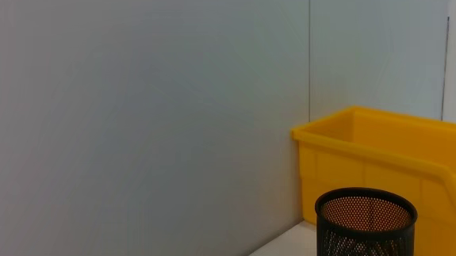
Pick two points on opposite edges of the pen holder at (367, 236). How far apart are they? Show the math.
Actual span ≈ 7.6 cm
Edge pixels: (316, 233), (414, 233)
Span in pixels = 414 − 316 = 98 px
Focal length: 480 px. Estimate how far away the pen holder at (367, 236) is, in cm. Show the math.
Distance = focal length × actual span ÷ span in pixels = 480 × 7.6 ÷ 98 = 37.2 cm
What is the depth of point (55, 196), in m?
0.364
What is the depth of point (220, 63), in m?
0.468
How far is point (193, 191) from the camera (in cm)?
46.5
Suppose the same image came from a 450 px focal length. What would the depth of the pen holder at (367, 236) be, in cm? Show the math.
Distance = focal length × actual span ÷ span in pixels = 450 × 7.6 ÷ 98 = 34.9 cm
